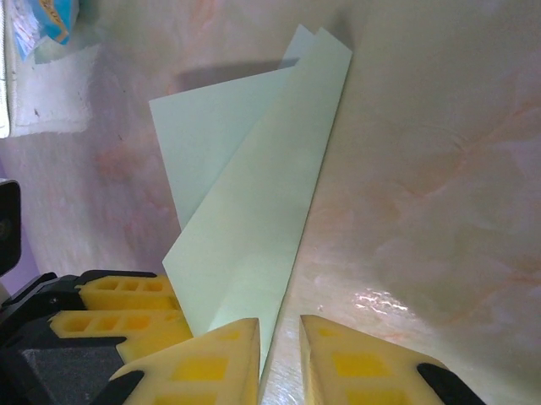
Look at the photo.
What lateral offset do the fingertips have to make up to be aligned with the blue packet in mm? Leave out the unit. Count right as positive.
-132
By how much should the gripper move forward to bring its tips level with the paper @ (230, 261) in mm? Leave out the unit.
39
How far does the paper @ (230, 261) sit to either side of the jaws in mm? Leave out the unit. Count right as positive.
-19
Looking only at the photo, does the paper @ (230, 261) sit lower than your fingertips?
no
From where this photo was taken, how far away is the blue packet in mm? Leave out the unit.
180
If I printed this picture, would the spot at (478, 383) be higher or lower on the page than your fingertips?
lower
